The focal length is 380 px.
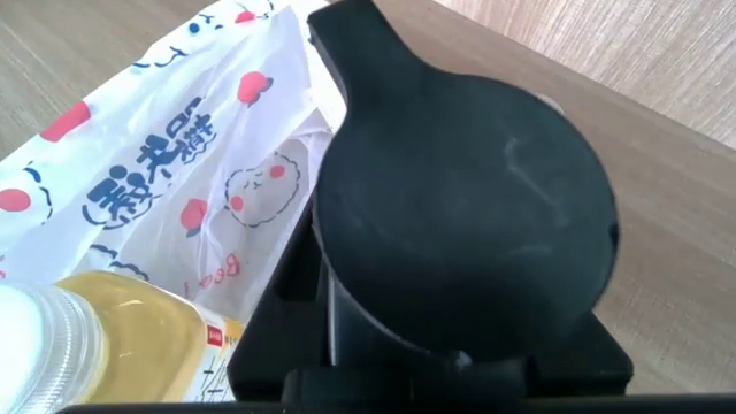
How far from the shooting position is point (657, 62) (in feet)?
1.039

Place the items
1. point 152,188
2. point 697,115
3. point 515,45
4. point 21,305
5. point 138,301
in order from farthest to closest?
point 515,45 > point 697,115 > point 152,188 > point 138,301 > point 21,305

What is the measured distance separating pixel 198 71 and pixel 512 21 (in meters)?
0.312

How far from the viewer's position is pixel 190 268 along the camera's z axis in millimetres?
273

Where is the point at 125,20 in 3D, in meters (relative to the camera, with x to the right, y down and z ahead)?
(-0.278, -0.213, 0.429)

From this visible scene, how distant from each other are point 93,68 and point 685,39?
21.63 inches

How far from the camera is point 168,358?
132 millimetres

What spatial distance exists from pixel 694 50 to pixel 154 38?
1.689 feet

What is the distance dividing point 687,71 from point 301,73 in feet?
1.043

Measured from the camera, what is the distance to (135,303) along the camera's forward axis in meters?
0.130

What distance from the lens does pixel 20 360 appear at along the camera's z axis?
0.291 ft

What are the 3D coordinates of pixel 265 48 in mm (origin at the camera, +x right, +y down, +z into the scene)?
(-71, -110, 263)

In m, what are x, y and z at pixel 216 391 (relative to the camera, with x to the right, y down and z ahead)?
(-0.064, 0.080, 0.158)

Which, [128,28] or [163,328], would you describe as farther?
[128,28]

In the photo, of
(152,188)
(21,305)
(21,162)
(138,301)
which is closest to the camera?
(21,305)

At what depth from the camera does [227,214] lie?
11.22 inches

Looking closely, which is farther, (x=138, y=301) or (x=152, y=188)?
(x=152, y=188)

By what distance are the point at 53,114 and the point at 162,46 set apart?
225 mm

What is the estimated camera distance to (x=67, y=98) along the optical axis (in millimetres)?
367

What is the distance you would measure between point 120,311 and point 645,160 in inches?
16.23

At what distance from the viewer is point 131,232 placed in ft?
0.851

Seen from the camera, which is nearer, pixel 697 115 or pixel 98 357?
pixel 98 357

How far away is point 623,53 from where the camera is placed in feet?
1.081
